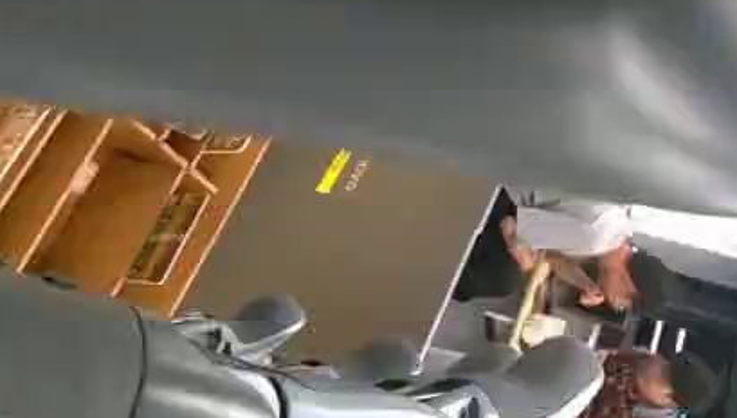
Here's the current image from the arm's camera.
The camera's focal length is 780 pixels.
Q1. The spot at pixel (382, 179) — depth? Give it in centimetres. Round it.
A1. 63 cm

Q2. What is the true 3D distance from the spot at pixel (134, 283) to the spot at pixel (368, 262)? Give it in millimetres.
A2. 204 mm

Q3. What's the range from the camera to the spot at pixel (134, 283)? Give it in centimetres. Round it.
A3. 41 cm

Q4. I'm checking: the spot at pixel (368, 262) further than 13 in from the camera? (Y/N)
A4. Y

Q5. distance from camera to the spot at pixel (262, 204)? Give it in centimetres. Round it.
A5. 65 cm

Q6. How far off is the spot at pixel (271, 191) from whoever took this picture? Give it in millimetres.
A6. 660 mm

